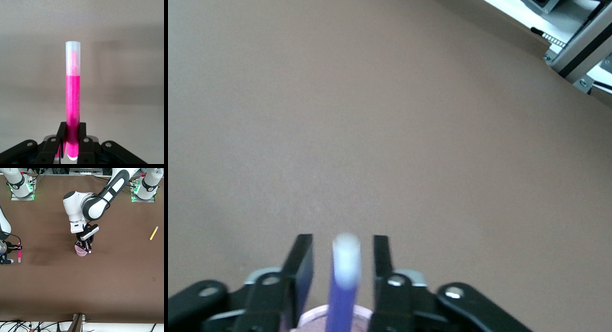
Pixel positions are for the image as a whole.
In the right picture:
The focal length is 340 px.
Query: How far does the purple pen @ (x=341, y=294) lie from the point of view of this shot, in cm?
Result: 14.1 cm
